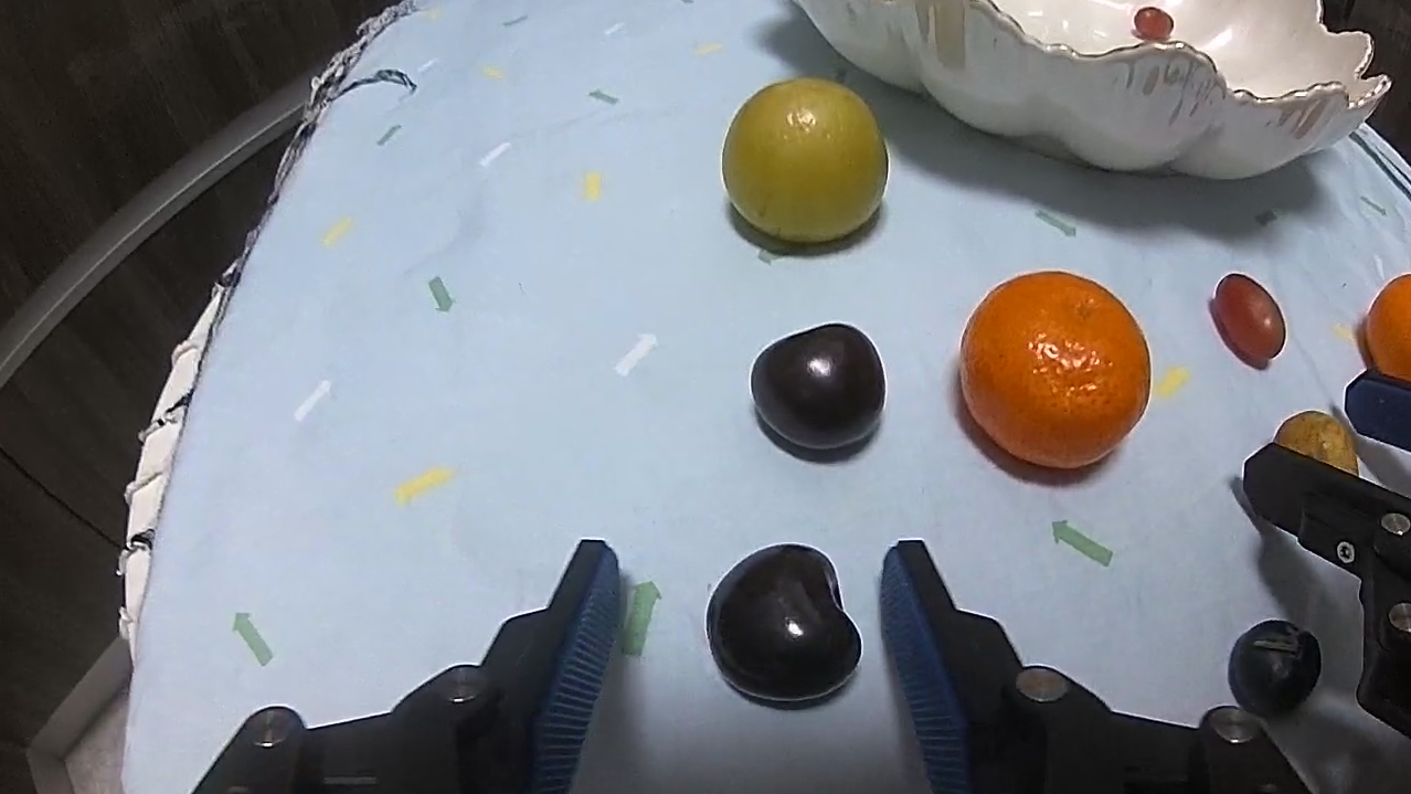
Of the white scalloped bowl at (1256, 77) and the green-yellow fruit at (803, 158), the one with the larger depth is the white scalloped bowl.
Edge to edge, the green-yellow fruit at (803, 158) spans 4.6 cm.
